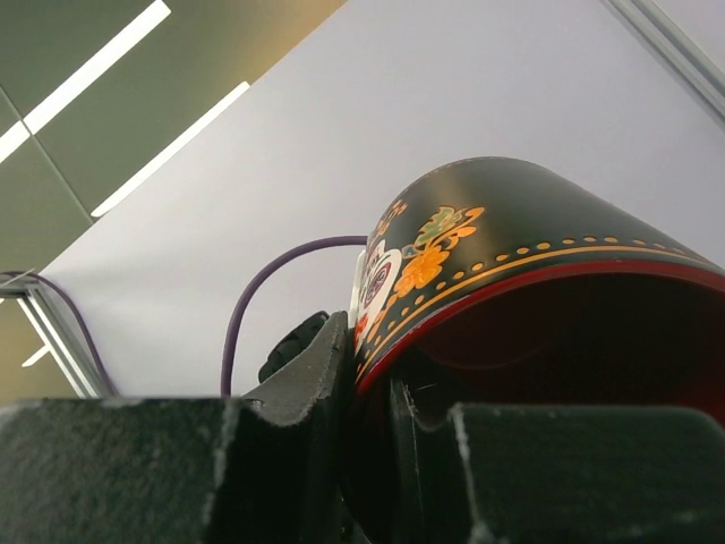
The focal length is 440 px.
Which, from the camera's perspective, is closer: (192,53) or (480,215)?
(480,215)

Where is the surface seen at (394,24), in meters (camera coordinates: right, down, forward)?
(0.042, -0.391, 0.686)

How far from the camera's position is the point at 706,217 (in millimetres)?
616

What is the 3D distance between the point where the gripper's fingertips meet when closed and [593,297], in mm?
84

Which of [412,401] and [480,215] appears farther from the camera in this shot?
[480,215]

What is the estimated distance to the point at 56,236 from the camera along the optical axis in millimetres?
1956

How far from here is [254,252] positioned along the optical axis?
0.704m

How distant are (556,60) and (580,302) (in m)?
0.626

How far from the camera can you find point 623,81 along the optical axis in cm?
64.1

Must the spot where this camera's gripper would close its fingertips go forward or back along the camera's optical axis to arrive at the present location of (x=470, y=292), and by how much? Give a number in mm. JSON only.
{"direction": "back", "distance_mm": 65}

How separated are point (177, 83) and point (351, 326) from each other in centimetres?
214.3

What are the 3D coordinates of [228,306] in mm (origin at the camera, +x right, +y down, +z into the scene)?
(-222, 50, 707)

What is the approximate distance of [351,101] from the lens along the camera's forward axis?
2.263 ft

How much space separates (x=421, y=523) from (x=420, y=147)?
65.7 cm

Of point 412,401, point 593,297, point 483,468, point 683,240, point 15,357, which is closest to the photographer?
point 483,468

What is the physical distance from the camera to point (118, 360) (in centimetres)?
73.3

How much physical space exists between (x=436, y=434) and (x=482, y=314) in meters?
0.133

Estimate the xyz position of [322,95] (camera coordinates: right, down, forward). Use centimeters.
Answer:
(-7.1, -28.3, 69.6)

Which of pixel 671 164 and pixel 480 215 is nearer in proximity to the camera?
pixel 480 215

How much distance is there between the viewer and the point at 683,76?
24.85 inches

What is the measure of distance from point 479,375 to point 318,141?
590mm

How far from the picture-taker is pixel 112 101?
1.950 meters

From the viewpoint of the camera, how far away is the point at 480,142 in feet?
2.177

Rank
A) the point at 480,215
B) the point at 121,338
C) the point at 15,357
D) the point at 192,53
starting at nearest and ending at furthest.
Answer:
the point at 480,215, the point at 121,338, the point at 15,357, the point at 192,53

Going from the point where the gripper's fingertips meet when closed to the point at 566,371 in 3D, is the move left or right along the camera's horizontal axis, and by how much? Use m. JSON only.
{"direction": "right", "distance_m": 0.075}

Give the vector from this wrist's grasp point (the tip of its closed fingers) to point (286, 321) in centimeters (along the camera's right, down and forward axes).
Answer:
(-12.5, 5.4, 53.9)

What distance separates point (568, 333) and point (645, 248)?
93 mm
